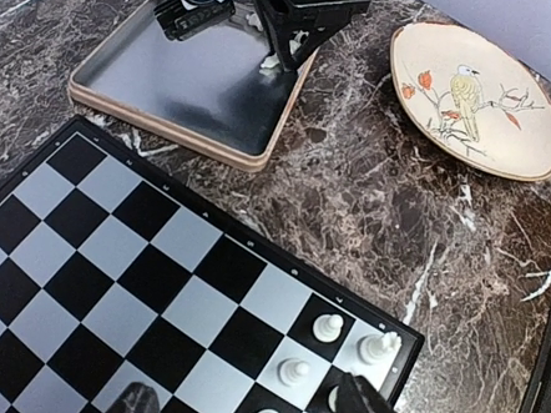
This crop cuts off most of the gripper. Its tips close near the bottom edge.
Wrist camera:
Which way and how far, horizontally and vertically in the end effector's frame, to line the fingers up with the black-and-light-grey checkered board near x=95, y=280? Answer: You'd move 86 millimetres left and 64 millimetres down.
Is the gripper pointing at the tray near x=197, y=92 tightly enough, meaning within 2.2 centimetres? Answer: no
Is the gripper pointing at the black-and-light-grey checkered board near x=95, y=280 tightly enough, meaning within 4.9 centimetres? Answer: no
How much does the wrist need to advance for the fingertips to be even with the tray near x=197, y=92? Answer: Looks like 275 millimetres.
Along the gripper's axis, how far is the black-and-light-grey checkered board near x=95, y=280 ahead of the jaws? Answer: That'd be 124 millimetres.
